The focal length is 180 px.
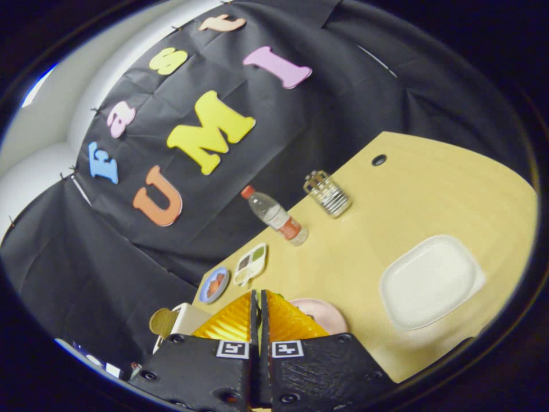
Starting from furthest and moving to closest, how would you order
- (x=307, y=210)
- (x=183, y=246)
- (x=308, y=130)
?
(x=183, y=246), (x=308, y=130), (x=307, y=210)

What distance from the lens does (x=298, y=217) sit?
2.178ft

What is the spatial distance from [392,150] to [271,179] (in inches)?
21.11

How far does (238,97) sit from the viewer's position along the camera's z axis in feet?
2.193

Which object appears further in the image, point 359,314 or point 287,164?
point 287,164

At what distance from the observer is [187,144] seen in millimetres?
763

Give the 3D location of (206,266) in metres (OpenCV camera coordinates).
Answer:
(-0.417, 0.433, 1.030)

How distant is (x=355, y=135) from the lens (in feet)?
2.407

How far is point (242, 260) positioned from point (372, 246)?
52.9cm

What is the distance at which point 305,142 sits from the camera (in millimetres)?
759

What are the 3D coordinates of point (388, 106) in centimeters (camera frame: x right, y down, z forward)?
(56.1, -55.5, 62.7)

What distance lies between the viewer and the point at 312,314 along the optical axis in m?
0.279

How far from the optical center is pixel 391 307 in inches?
7.37

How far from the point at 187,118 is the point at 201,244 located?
772 mm

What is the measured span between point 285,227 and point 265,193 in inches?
15.81

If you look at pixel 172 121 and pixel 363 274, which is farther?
pixel 172 121

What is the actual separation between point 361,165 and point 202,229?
0.842 meters

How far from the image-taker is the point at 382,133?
601 mm

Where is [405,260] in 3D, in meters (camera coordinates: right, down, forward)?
(0.214, 0.099, 0.228)

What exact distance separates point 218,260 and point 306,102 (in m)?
1.061

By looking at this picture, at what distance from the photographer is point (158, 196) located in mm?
872

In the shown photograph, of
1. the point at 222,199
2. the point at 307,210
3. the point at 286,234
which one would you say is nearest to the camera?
the point at 286,234

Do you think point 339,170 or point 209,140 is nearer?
point 339,170
